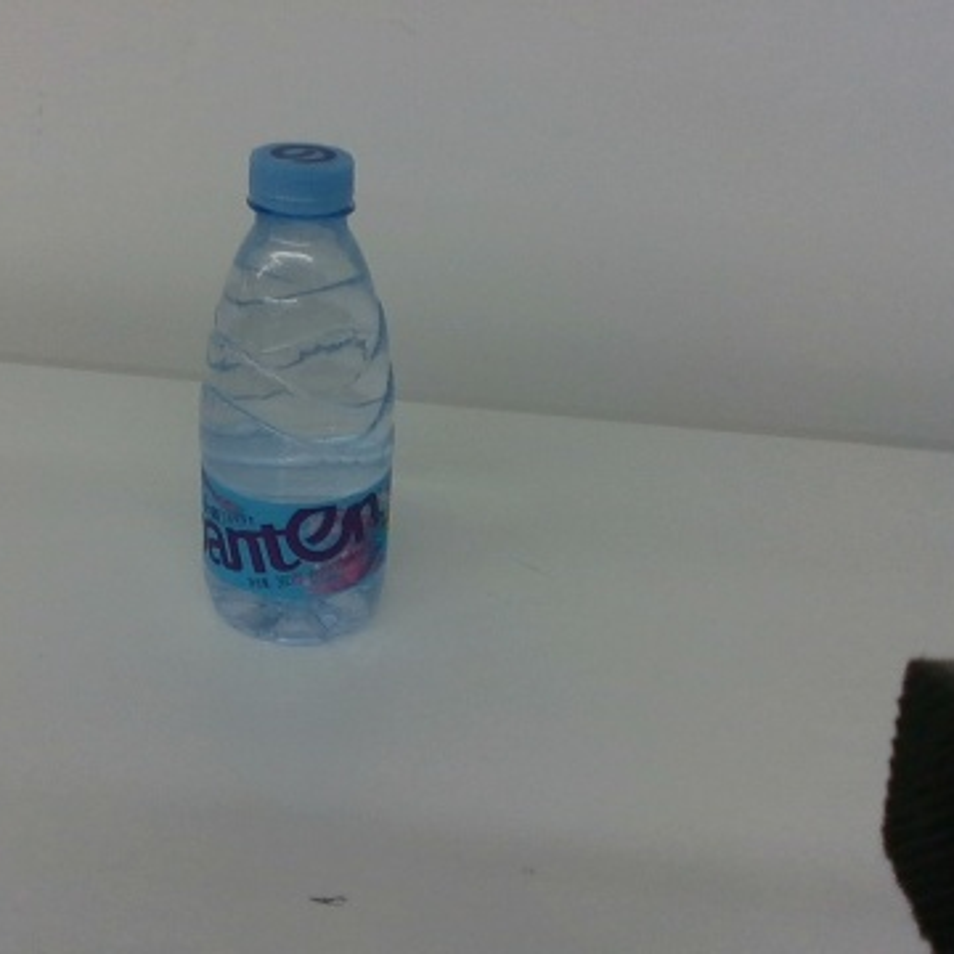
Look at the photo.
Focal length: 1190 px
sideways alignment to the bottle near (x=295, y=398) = left: 3.2 centimeters
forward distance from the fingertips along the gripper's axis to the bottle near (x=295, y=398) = 24.3 centimeters
